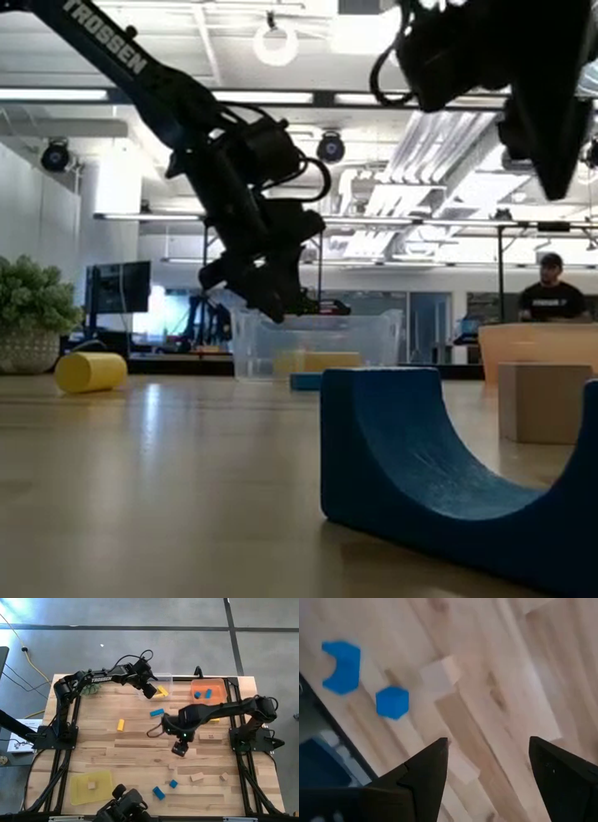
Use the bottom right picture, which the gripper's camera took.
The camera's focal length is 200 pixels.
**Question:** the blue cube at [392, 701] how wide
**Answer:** 4.0cm

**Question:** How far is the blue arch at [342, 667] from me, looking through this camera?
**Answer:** 26.5cm

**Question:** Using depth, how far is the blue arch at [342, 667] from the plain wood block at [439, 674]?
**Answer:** 14.8cm

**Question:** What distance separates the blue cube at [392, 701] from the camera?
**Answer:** 24.7cm

